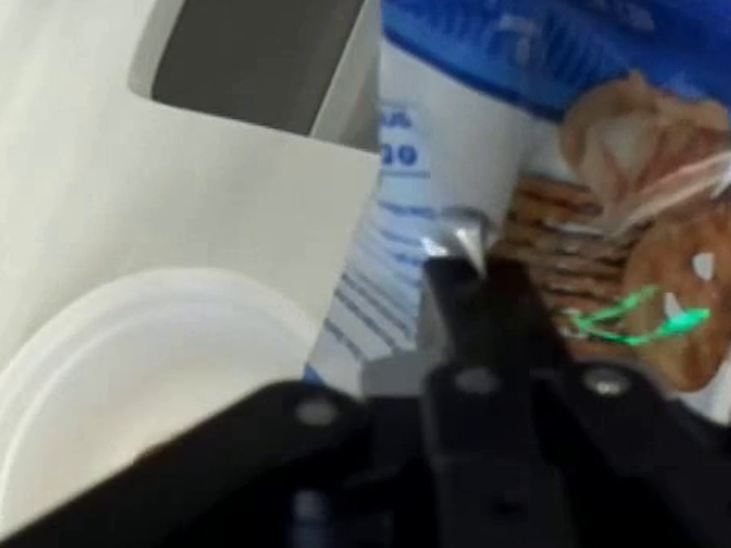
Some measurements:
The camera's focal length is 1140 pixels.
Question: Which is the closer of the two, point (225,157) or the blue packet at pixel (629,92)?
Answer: Pretty sure it's the blue packet at pixel (629,92).

